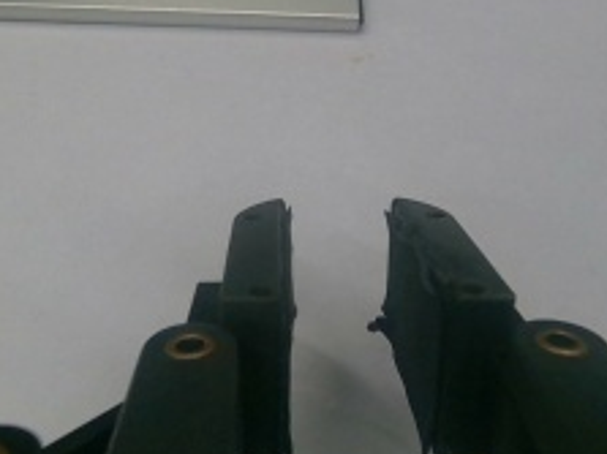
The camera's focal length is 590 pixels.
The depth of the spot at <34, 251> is 13.8 centimeters.
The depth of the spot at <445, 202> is 15.4 centimeters.
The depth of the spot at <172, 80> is 17.8 centimeters.
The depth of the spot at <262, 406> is 7.2 centimeters.
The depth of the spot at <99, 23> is 19.4 centimeters.
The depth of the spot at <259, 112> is 17.1 centimeters.
